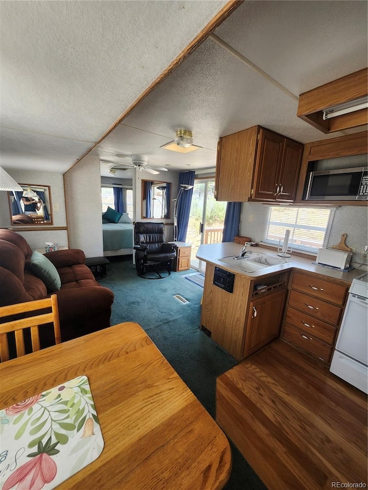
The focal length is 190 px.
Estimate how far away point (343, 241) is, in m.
2.170
